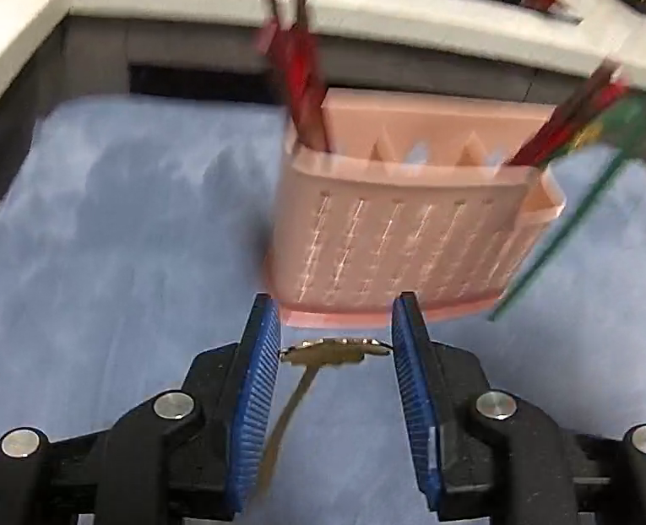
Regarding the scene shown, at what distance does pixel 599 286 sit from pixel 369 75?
16.84 inches

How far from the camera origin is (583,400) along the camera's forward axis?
0.349 metres

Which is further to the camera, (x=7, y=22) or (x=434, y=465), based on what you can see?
(x=7, y=22)

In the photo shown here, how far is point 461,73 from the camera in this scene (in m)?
0.686

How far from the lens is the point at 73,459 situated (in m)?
0.076

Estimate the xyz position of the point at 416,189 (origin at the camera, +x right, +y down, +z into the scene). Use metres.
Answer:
(0.049, -0.038, 0.266)

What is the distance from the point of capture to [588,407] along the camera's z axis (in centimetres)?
34.5

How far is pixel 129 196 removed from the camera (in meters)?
0.404

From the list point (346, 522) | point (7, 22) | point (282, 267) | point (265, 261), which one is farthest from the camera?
point (7, 22)

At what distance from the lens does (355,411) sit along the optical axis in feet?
1.068

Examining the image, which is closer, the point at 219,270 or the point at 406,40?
the point at 219,270

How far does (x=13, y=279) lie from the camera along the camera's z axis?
335 millimetres

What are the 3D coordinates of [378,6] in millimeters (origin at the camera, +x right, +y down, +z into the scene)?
(71, -325, 603)

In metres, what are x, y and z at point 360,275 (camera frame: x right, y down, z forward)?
(0.023, 0.008, 0.324)

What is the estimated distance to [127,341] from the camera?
32.8cm

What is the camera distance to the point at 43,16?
0.488m

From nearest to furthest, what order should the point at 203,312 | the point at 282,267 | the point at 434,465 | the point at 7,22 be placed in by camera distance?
1. the point at 434,465
2. the point at 282,267
3. the point at 203,312
4. the point at 7,22

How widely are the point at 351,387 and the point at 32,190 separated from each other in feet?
0.982

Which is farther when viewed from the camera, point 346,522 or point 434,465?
point 346,522

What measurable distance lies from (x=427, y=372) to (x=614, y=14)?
1036mm

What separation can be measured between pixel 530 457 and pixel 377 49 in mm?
659

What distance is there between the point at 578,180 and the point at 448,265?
11.32 inches

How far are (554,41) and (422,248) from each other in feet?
1.735
